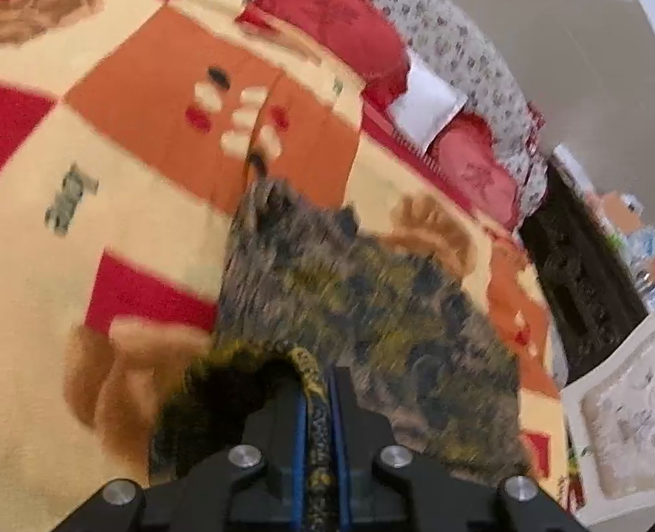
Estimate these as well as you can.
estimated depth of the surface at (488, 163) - 45.5 inches
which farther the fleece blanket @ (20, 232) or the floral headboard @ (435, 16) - the floral headboard
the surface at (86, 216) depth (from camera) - 8.5 inches
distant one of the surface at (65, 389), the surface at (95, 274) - the surface at (95, 274)
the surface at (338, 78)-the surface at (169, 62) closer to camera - the surface at (169, 62)
